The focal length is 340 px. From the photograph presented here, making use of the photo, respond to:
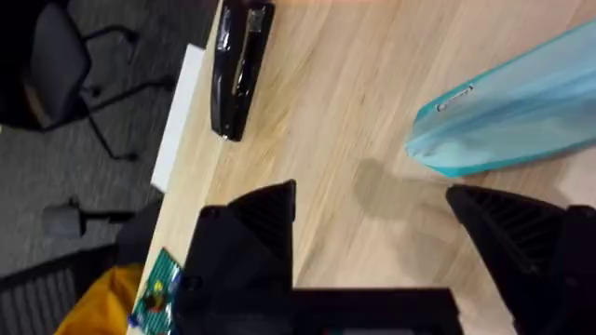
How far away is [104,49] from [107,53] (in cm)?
3.6

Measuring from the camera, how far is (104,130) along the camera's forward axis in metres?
2.135

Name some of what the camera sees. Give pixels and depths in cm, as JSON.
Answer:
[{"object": "black stapler", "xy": [237, 64], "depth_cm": 42.8}]

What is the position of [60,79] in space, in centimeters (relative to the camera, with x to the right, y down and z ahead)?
(-106.7, -41.5, 153.7)

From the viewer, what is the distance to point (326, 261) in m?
0.411

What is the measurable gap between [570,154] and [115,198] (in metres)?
2.261

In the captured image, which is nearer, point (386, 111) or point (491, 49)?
point (491, 49)

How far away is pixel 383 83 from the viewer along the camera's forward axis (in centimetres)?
37.0

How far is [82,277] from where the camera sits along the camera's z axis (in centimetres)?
134.2

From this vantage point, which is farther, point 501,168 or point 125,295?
point 125,295

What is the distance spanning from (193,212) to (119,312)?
2.211 ft

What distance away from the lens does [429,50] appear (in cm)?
34.5

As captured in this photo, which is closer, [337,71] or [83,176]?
[337,71]

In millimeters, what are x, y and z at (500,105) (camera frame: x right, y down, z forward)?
(144, -46, 238)

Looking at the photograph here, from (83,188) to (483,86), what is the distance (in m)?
2.555

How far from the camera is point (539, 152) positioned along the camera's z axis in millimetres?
269

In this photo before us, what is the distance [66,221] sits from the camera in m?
1.093

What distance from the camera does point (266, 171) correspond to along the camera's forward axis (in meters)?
0.452
